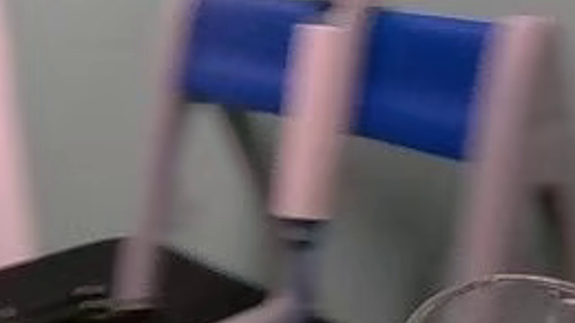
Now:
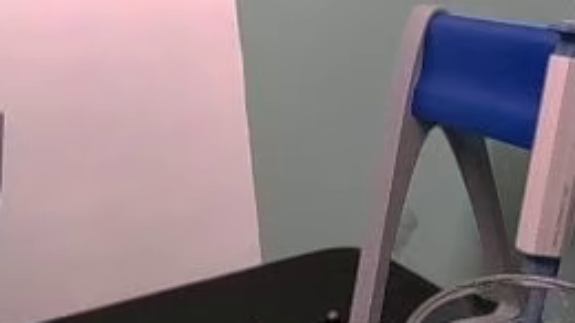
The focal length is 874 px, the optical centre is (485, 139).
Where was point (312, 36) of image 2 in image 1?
[81, 20]
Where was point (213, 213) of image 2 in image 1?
out of view
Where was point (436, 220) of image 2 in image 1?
[219, 202]
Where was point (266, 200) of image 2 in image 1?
[39, 195]
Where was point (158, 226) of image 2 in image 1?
out of view
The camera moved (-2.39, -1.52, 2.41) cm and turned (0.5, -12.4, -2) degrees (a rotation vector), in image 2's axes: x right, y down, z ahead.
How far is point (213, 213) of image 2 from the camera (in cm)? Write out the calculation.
Same point in image 1: out of view, so can't triangulate
Depth by eye ≈ 106.4 cm
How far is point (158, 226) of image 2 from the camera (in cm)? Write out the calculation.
Same point in image 1: out of view, so can't triangulate
Depth by eye ≈ 103.0 cm
